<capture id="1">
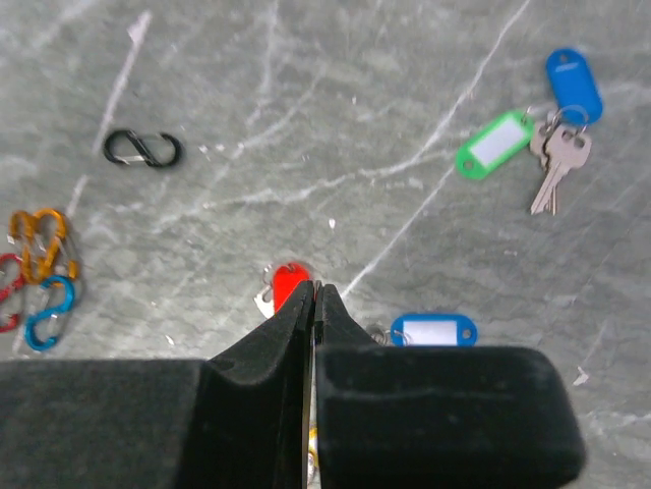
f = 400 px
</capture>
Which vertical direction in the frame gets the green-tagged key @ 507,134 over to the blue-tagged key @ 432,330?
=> down
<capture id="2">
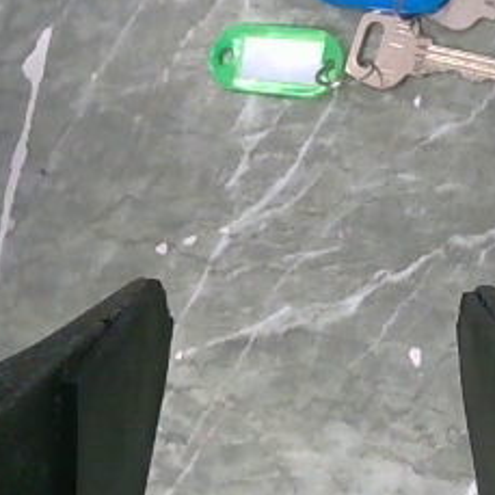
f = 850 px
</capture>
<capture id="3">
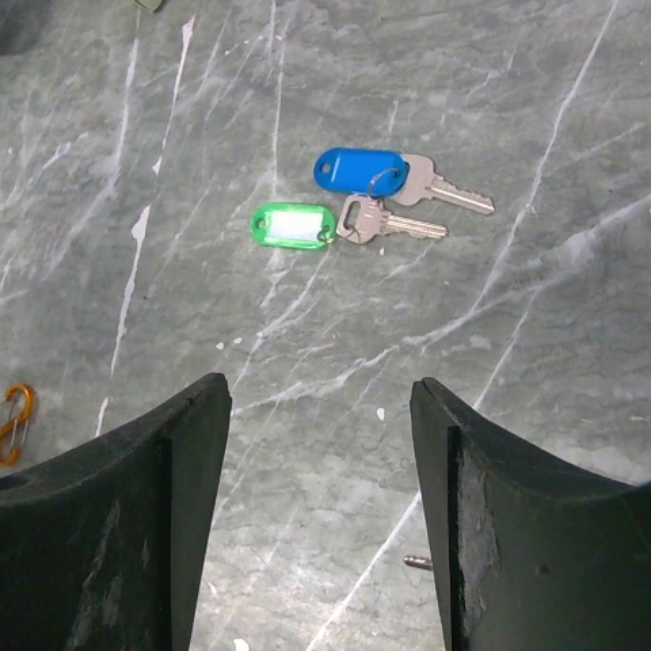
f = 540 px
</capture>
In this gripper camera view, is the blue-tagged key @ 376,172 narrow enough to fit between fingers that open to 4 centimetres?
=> yes
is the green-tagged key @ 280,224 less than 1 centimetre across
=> no
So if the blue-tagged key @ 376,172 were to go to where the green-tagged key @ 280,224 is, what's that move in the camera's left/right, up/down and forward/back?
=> left: 4.8 centimetres, down: 2.1 centimetres and forward: 2.0 centimetres
